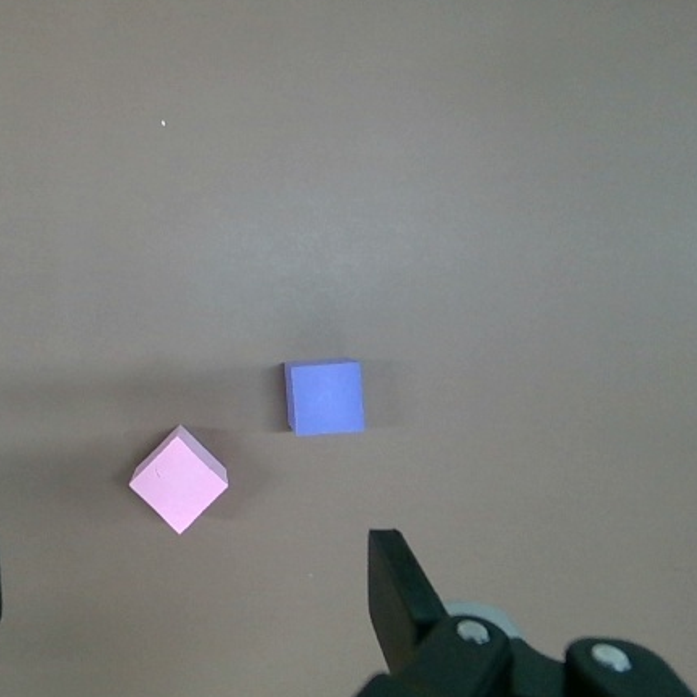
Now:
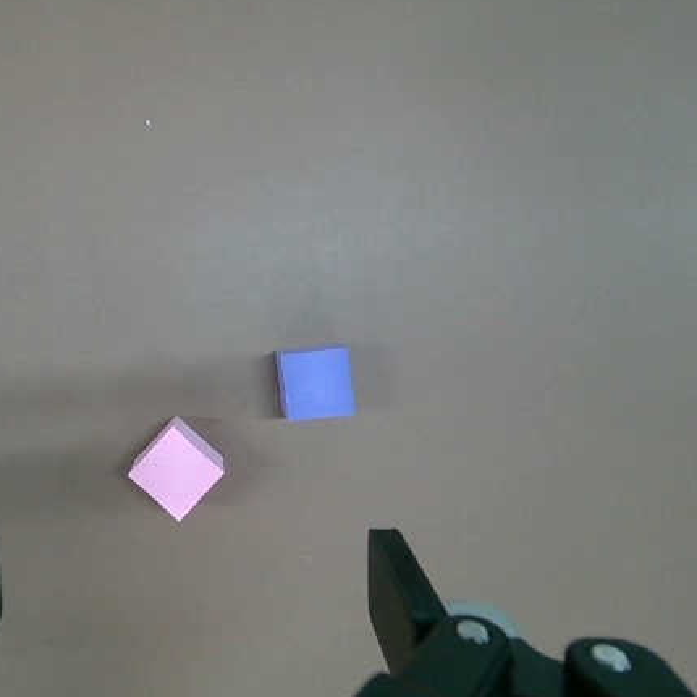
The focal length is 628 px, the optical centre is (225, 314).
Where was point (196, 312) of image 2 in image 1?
[205, 320]
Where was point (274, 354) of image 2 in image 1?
[283, 366]
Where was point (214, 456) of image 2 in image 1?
[218, 468]
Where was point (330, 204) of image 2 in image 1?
[347, 214]
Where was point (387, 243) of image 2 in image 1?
[403, 256]
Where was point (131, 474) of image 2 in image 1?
[133, 484]
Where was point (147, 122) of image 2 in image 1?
[163, 123]
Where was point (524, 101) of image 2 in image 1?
[548, 116]
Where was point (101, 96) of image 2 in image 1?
[116, 94]
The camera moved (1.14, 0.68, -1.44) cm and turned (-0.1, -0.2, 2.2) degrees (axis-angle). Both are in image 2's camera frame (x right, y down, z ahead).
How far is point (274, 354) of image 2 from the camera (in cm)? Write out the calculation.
In image 1: (283, 366)
Lens distortion: small
With the camera's turn undone = (283, 366) rotated by (0.1, 0.2, -2.2) degrees = (287, 363)
Shift in x = 287 - 274 = 13 px
Pixels from centre = 287 - 225 = 62 px
Depth = (focal length * move right - pixels from centre * move ahead) / shift = (628 * 1.14 - 62 * (-1.44)) / 13 = (715.92 - (-89.28)) / 13 = 805.2 / 13 = 61.9 cm
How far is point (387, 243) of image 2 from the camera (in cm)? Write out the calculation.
In image 1: (403, 256)
Lens distortion: small
With the camera's turn undone = (403, 256) rotated by (0.1, 0.2, -2.2) degrees = (403, 248)
Shift in x = 403 - 387 = 16 px
Pixels from centre = 403 - 225 = 178 px
Depth = (focal length * move right - pixels from centre * move ahead) / shift = (628 * 1.14 - 178 * (-1.44)) / 16 = (715.92 - (-256.32)) / 16 = 972.24 / 16 = 60.8 cm
